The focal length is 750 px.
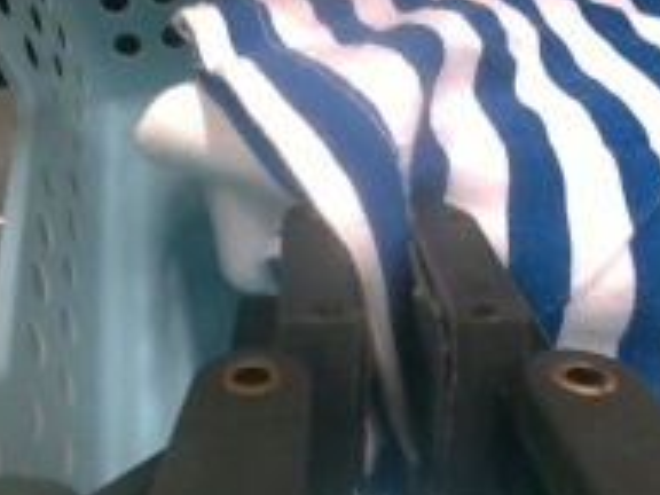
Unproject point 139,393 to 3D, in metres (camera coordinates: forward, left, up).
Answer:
(0.188, 0.048, -0.037)

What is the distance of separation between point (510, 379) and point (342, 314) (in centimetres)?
1.8

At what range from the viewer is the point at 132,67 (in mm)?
237

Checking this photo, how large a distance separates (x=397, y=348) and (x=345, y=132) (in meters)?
0.033

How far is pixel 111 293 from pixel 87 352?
2.9 centimetres

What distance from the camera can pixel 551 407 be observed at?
0.066m

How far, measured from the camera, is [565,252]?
11.1 centimetres

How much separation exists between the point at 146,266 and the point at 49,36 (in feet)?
0.224

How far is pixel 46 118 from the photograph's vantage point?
181mm

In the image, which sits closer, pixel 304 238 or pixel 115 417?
pixel 304 238

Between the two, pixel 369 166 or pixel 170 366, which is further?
pixel 170 366

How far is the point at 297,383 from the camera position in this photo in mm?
69

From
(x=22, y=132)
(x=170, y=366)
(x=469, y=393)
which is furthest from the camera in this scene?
(x=170, y=366)

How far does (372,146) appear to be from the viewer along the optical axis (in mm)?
104

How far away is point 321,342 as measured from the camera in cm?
7.7

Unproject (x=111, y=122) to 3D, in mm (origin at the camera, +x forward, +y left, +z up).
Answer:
(238, 71, 41)

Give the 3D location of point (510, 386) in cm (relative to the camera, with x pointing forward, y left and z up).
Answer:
(7.4, -1.7, -1.3)

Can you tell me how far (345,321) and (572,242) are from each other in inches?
1.96

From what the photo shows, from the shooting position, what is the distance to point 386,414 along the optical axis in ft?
0.298

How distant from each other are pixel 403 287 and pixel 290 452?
36mm

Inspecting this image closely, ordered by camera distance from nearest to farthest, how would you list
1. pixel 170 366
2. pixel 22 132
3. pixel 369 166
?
pixel 369 166 < pixel 22 132 < pixel 170 366

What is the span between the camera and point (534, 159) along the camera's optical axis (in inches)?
4.76

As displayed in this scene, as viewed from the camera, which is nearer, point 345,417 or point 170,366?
point 345,417
